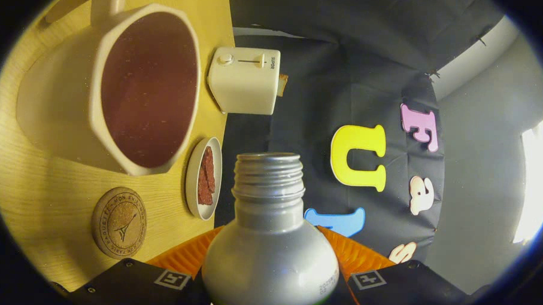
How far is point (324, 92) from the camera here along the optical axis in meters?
0.819

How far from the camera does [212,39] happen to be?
42.5 centimetres

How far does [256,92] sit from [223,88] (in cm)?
7.4

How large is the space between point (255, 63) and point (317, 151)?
1.592ft

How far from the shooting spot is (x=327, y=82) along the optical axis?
2.727 ft

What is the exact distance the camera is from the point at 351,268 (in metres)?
0.077

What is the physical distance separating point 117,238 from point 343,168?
2.562 feet

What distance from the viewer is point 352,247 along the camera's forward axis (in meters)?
0.098

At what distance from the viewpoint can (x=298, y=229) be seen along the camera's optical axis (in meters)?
0.087

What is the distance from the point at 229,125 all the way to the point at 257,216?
68.0 cm

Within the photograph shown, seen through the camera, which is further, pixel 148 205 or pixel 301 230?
pixel 148 205

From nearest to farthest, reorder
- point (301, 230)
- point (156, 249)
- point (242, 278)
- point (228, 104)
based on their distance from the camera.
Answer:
point (242, 278) → point (301, 230) → point (156, 249) → point (228, 104)

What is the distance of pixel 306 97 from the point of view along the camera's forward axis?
31.51 inches

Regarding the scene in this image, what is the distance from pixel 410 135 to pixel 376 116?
0.858ft

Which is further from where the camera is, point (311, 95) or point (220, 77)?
point (311, 95)

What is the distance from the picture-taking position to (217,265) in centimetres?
7.5

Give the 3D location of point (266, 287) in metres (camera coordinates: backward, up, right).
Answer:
(-0.063, -0.064, -0.002)

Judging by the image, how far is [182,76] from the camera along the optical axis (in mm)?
103

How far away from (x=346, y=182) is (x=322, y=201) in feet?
0.456

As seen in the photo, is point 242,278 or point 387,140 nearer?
point 242,278

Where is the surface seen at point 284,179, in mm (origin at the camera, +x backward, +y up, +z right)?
(-84, -13, 5)

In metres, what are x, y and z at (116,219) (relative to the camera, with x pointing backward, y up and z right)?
(-0.142, -0.079, -0.159)

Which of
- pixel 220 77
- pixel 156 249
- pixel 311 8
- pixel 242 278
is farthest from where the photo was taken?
pixel 311 8
